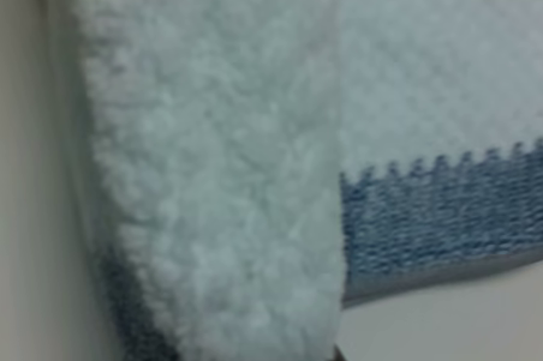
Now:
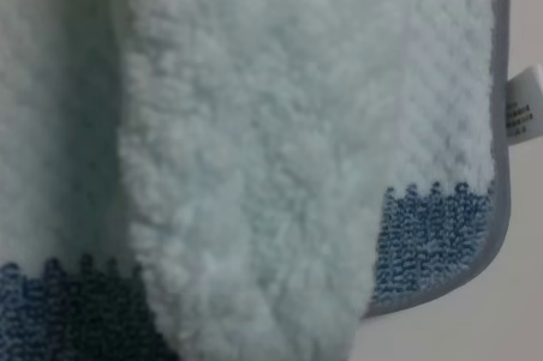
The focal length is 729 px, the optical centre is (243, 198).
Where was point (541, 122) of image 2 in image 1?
out of view
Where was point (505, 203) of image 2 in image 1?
out of view
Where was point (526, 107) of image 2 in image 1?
out of view
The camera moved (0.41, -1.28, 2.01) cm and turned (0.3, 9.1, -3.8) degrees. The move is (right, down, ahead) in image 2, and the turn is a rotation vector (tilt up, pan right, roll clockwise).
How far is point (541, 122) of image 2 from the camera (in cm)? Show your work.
Same point in image 1: out of view, so can't triangulate
Estimated depth: about 23.1 cm
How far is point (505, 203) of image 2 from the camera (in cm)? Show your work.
Same point in image 1: out of view, so can't triangulate
Estimated depth: about 22.7 cm
